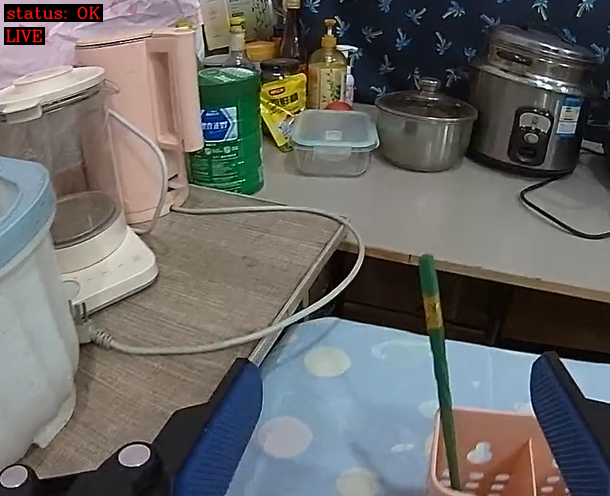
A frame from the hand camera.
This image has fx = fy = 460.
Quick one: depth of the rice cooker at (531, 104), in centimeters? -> 69.4cm
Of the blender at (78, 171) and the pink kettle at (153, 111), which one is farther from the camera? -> the pink kettle
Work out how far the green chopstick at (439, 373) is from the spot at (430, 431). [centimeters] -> 18.9cm
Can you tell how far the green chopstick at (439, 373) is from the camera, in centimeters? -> 23.4cm
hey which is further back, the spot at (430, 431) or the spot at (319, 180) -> the spot at (319, 180)
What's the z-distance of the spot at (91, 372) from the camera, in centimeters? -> 37.6cm
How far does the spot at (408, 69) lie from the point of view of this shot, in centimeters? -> 106.3cm
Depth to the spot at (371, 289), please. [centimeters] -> 65.8cm
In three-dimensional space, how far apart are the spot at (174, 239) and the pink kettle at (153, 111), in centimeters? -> 15.9cm
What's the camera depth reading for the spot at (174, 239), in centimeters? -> 56.0cm
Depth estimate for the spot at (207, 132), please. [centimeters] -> 63.3cm
